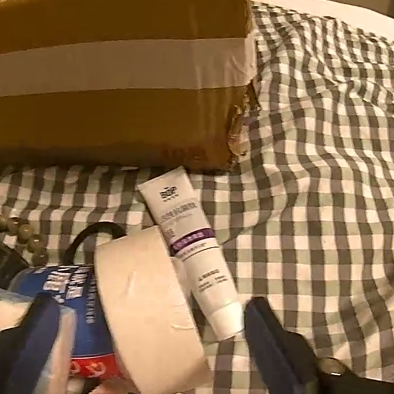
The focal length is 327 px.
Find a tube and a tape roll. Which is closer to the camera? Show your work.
Tube: pixel (195, 251), depth ≈ 18.5 cm
Tape roll: pixel (153, 309), depth ≈ 11.4 cm
Depths: 11.4 < 18.5
Closer to the camera: tape roll
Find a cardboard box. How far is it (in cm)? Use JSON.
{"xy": [67, 70], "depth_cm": 15.7}
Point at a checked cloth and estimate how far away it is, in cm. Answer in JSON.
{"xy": [391, 187], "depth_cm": 19.5}
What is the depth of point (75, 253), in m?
0.209
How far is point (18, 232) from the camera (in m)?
0.219
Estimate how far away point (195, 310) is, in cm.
18.1
